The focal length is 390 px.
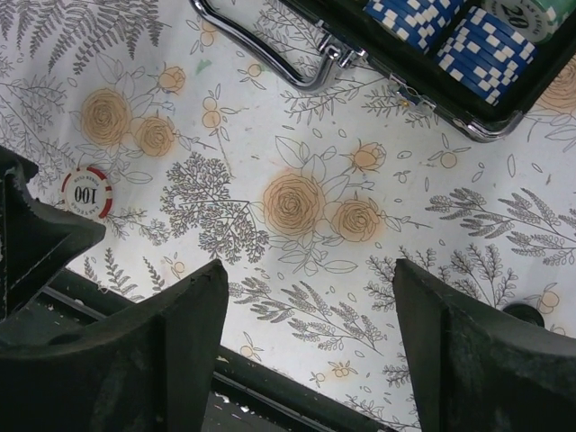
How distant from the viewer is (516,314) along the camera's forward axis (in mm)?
213

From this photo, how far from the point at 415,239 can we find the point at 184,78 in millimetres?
182

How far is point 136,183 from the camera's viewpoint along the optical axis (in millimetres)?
276

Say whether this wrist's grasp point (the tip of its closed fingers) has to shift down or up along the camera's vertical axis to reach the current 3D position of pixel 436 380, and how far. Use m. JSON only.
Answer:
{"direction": "down", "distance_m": 0.022}

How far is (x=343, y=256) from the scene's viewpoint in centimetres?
24.3

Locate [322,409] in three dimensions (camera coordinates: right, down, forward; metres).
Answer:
(0.023, 0.128, 0.255)

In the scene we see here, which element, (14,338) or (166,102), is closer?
(166,102)

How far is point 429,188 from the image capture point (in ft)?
0.74

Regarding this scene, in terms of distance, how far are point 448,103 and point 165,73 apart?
18.3 centimetres

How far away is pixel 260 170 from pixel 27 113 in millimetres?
183

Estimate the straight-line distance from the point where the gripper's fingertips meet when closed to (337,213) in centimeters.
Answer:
9.8

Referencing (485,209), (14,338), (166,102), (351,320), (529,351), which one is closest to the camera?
(529,351)

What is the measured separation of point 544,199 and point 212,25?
0.23 m

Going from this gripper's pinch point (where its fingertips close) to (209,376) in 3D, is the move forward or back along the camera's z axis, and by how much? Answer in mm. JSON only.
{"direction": "back", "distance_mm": 25}

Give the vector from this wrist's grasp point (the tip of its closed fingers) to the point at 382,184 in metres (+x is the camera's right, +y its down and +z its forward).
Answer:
(0.049, -0.039, 0.085)

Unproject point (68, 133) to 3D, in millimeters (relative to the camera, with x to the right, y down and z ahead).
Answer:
(-156, -59, 287)

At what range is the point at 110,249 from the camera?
0.28 meters

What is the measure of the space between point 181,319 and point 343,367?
0.18 meters

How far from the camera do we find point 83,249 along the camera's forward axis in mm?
251

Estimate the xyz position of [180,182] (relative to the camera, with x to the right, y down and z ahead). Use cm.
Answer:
(-7.2, -2.3, 26.8)

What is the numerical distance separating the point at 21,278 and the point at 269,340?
0.14m

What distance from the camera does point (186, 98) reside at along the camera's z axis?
10.34 inches

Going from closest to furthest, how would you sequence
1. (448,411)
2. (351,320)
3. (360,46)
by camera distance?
(448,411), (360,46), (351,320)

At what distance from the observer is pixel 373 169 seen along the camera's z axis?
0.771 ft

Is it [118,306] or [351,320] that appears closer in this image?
[351,320]

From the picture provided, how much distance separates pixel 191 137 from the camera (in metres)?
0.26

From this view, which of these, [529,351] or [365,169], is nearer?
[529,351]
